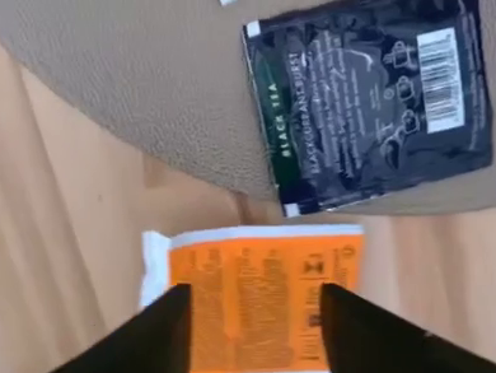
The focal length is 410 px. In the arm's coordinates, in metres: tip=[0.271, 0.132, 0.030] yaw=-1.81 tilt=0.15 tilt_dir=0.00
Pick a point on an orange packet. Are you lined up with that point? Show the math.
Orange packet: pixel (256, 267)
Spot straight below the gripper: (254, 268)
Offset right in the picture ≈ 0.001 m
Offset up in the picture ≈ 0.000 m
Picture right, in the arm's axes = (cos(yaw), sin(yaw)) = (cos(-1.81), sin(-1.81)) = (-0.237, -0.972)
Picture up, in the arm's axes = (-sin(yaw), cos(yaw)) = (0.972, -0.237)
Move = offset right × picture right + offset up × picture up = 0.001 × (-0.237, -0.972) + 0.000 × (0.972, -0.237) = (0.000, -0.001) m
New position = tip + move = (0.271, 0.132) + (0.000, -0.001) = (0.271, 0.131) m
Length of the move = √(0.000² + (-0.001)²) = 0.001 m
Lined up (within 0.02 m)? 0.001 < 0.02, so yes
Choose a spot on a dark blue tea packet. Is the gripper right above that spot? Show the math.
Dark blue tea packet: pixel (365, 65)
Spot straight below the gripper: (254, 268)
Offset right in the picture ≈ 0.035 m
Offset up in the picture ≈ 0.066 m
Picture right, in the arm's axes = (cos(yaw), sin(yaw)) = (cos(-1.81), sin(-1.81)) = (-0.237, -0.972)
Picture up, in the arm's axes = (-sin(yaw), cos(yaw)) = (0.972, -0.237)
Move = offset right × picture right + offset up × picture up = 0.035 × (-0.237, -0.972) + 0.066 × (0.972, -0.237) = (0.056, -0.050) m
New position = tip + move = (0.271, 0.132) + (0.056, -0.050) = (0.327, 0.082) m
Length of the move = √(0.056² + (-0.050)²) = 0.075 m
Lined up (within 0.02 m)? 0.075 ≥ 0.02, so no
